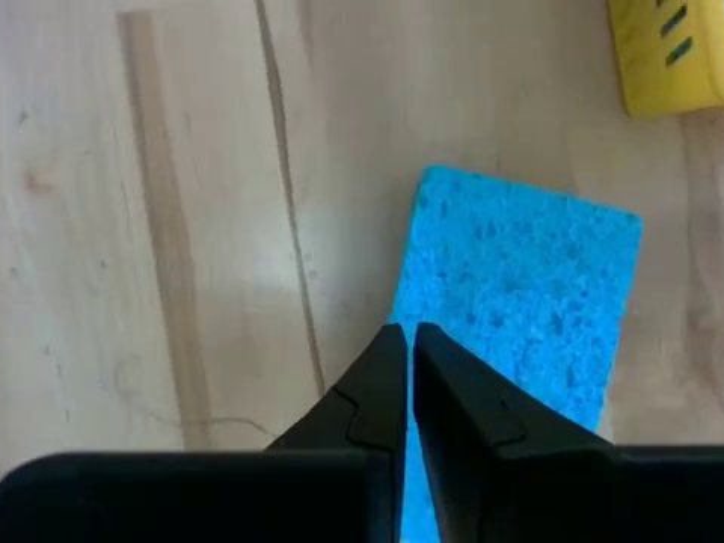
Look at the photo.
How far away does the bright blue sponge seen at [525, 285] sit from the point where this was shot?

Approx. 13.3 cm.

Work out how far pixel [691, 73] is from the camera's viewpoint.

Approx. 10.4 cm.

Is pixel [448, 474] located more distant from the camera compared to pixel [340, 332]?

No.

